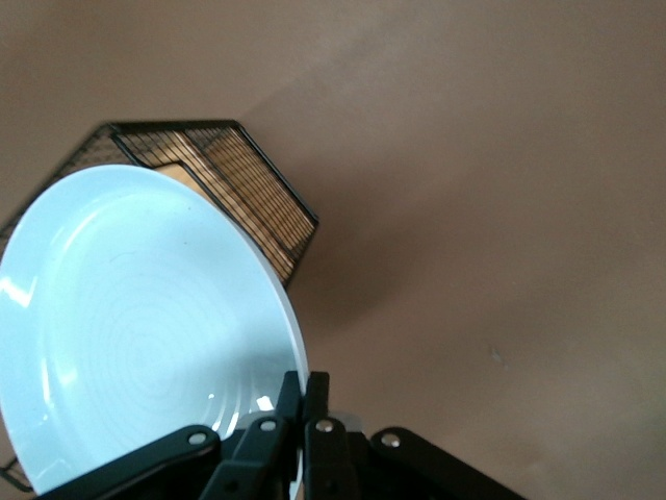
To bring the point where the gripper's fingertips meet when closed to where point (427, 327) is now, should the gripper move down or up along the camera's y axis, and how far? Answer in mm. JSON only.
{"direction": "down", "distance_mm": 41}

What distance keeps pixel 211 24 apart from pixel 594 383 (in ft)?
2.165

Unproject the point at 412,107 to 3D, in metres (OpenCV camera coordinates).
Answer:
(0.086, -0.161, 0.450)

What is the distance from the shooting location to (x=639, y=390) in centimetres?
54.1

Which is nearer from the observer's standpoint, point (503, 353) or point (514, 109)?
point (514, 109)

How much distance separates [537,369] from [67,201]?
0.569 meters

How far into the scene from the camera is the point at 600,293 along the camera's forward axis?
0.501 meters

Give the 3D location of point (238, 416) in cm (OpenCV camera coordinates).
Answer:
(-4.1, 7.0, 17.2)

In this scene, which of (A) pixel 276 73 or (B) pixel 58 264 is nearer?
(B) pixel 58 264

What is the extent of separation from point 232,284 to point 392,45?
37.1cm

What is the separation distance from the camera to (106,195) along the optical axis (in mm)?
165

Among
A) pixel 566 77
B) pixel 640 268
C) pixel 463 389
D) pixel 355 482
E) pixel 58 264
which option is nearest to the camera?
pixel 355 482

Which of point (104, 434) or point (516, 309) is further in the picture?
point (516, 309)

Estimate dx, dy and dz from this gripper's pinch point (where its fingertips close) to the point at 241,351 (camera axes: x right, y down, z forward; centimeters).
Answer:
(-2.8, -1.8, 0.3)

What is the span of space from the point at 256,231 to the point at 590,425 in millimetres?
550

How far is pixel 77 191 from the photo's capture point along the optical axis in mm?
162

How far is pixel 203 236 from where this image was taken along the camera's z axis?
0.161m

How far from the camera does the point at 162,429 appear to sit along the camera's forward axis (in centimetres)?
18.6

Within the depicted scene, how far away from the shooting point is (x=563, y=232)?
0.481m

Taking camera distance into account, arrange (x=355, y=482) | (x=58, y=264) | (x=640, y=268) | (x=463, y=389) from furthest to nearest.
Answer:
(x=463, y=389), (x=640, y=268), (x=58, y=264), (x=355, y=482)

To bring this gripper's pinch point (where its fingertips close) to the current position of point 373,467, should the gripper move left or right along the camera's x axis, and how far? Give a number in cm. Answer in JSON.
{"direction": "right", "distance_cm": 2.1}

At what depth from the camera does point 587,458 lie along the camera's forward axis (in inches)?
23.02

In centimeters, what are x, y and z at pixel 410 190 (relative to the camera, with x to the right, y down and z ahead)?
(8.9, -7.3, 48.0)

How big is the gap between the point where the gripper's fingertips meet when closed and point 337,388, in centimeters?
43.8

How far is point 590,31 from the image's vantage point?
1.348ft

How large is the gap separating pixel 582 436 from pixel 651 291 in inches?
9.21

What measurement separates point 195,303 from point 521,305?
1.507ft
